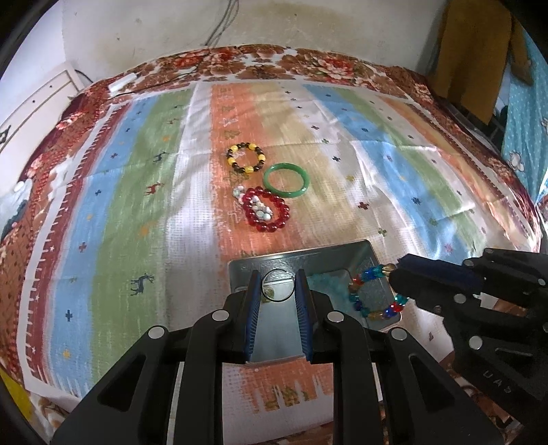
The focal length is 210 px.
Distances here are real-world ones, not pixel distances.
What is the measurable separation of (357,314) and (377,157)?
0.338 m

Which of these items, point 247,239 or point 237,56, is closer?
point 247,239

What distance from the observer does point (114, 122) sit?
1.426ft

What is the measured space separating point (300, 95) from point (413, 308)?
2.051 feet

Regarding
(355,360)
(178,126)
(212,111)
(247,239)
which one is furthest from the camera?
(212,111)

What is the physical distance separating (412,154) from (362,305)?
1.470 ft

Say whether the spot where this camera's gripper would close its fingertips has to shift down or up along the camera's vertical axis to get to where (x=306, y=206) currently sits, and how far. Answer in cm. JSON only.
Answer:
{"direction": "up", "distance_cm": 6.3}

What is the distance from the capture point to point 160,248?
9.51 inches

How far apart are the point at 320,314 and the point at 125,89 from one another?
3.335 feet

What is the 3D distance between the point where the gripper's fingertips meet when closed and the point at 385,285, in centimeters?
10.8

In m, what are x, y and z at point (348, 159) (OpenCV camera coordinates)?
(0.140, -0.132, 0.385)

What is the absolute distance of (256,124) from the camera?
0.432 m

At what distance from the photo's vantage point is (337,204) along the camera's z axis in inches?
12.51

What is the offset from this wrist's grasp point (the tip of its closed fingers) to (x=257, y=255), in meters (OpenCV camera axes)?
(-0.024, 0.001, 0.128)

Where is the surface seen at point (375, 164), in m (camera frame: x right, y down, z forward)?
(0.201, -0.126, 0.387)

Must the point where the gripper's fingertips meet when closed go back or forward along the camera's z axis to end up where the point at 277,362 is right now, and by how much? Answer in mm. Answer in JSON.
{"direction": "forward", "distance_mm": 52}

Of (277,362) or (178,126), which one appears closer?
(277,362)

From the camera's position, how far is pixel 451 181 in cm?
40.8

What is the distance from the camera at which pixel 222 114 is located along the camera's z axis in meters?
0.452

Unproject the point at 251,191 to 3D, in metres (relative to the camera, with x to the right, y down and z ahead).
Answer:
(-0.038, -0.051, 0.305)

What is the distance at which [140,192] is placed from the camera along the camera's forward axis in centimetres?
29.3

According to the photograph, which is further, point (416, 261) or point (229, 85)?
point (229, 85)

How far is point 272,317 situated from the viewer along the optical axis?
0.211 m

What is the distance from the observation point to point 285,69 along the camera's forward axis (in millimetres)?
706

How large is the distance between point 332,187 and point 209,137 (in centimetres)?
26.8

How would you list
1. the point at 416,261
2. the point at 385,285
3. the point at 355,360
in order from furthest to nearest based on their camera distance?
the point at 385,285 > the point at 416,261 > the point at 355,360

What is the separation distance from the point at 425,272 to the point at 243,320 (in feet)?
0.322
